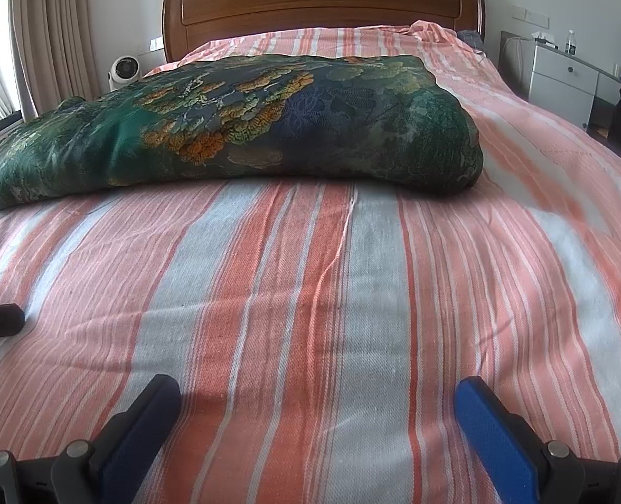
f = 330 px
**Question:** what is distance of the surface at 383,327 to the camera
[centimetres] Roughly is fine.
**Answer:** 12

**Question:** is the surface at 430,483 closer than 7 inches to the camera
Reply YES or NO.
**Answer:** YES

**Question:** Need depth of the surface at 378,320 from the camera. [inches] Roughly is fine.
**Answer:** 5

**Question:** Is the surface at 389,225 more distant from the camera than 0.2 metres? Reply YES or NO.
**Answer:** NO

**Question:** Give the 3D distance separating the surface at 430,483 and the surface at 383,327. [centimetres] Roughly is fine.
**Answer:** 6

